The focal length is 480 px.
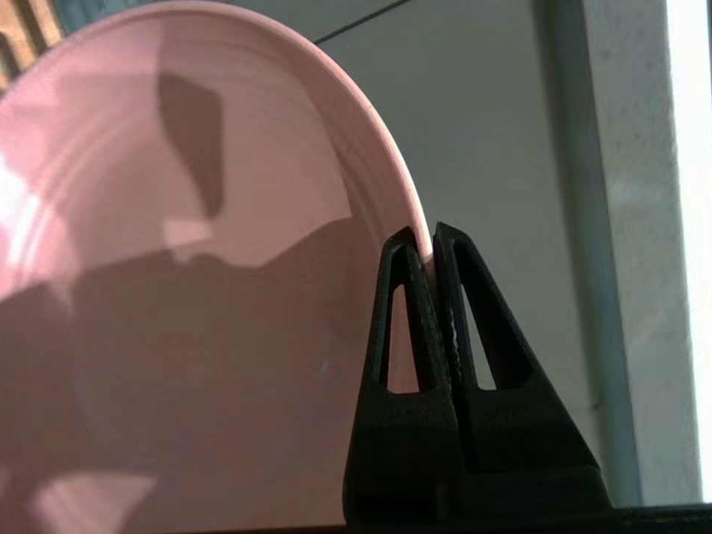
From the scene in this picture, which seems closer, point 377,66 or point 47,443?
point 47,443

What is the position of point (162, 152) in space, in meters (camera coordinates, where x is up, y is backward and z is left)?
(0.047, -0.204, 0.078)

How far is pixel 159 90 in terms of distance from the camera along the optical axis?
19.7 cm

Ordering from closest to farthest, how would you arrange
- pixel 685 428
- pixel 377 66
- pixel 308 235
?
pixel 308 235 → pixel 685 428 → pixel 377 66

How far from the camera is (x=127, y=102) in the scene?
20.3 cm

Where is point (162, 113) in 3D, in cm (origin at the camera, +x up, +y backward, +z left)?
(6.2, -20.2, 7.8)

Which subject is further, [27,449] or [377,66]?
[377,66]

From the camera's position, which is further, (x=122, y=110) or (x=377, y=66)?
(x=377, y=66)

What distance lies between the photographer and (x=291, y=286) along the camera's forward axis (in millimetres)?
185

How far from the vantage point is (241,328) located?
194mm

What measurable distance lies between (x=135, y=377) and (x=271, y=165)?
0.333 feet

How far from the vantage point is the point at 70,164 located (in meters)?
0.21

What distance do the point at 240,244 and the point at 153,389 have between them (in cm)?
6.8

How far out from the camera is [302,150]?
17.5 cm

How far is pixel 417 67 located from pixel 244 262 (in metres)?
0.26

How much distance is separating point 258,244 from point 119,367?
0.08 meters

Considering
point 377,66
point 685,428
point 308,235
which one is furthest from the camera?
point 377,66

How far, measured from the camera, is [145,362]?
0.659ft

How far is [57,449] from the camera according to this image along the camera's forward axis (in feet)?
0.66

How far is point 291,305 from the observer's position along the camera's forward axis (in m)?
0.18

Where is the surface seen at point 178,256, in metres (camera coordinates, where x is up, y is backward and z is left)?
(0.004, -0.203, 0.072)

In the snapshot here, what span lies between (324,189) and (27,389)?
0.15 m

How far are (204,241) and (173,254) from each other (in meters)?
0.01
